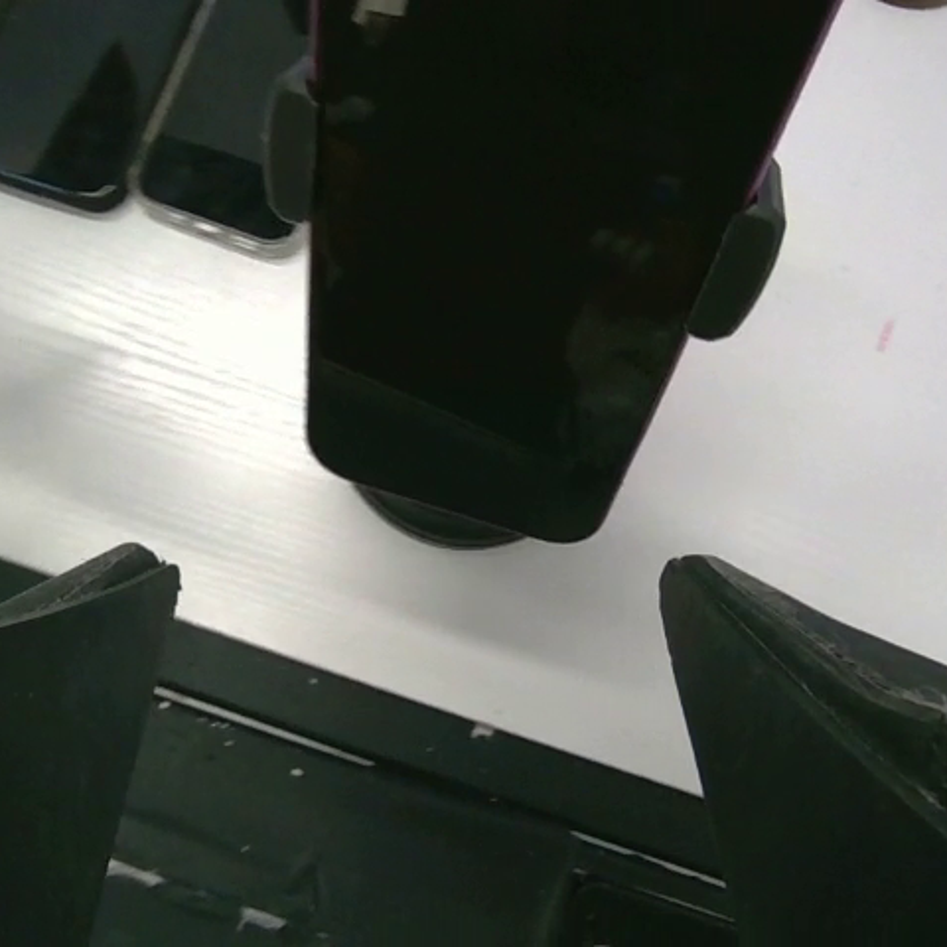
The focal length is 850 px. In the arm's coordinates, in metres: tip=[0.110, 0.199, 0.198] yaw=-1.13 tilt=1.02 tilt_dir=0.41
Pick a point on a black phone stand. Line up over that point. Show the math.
Black phone stand: pixel (752, 241)
Spot straight below the gripper: (390, 584)
Offset right in the image ≈ 0.053 m
Offset up in the image ≈ 0.054 m
Image right, in the arm's axes = (cos(yaw), sin(yaw)) = (cos(-1.13), sin(-1.13)) = (0.427, -0.904)
Image up, in the arm's axes = (-sin(yaw), cos(yaw)) = (0.904, 0.427)
Move = offset right × image right + offset up × image up = 0.053 × (0.427, -0.904) + 0.054 × (0.904, 0.427) = (0.071, -0.025) m
New position = tip + move = (0.110, 0.199) + (0.071, -0.025) = (0.181, 0.174) m
Length of the move = √(0.071² + (-0.025)²) = 0.075 m
Lined up before the move (within 0.02 m)? 0.075 ≥ 0.02, so no
